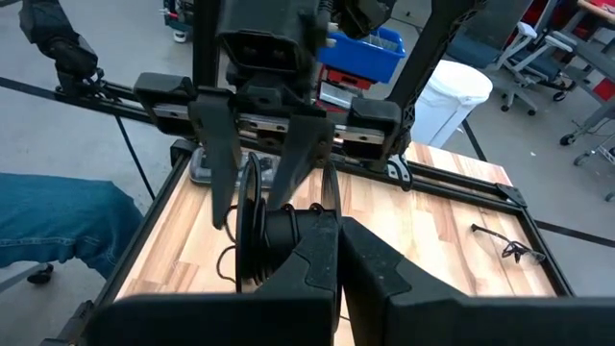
Q1. what is distance of the surface at (83, 135) to the camera
Answer in feet.
A1. 5.0

Q2. what is distance of the surface at (531, 156) to the camera
Answer in feet.
A2. 8.6

Q3. What is the Euclidean distance between the surface at (33, 187) and the surface at (531, 156), in feet?
A3. 10.4

Q4. what is distance between the surface at (209, 95) and the surface at (410, 223)
Answer in feet.
A4. 1.7

Q5. Estimate the camera's range to the surface at (572, 77). Answer in feet.
A5. 10.3

